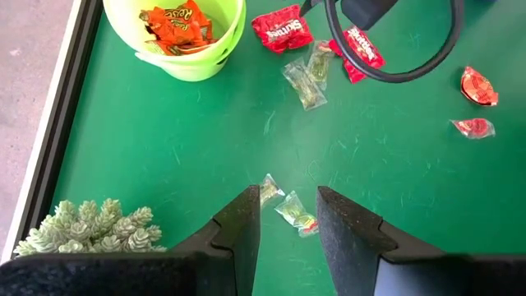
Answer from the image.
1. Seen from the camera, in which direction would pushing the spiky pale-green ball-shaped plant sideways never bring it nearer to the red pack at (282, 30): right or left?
Left
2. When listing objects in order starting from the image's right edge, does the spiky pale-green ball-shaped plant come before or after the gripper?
After
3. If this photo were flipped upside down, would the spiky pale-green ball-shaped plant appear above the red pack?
Yes
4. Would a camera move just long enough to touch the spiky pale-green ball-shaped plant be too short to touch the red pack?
Yes
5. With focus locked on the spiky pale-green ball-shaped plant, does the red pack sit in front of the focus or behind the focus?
Behind the focus
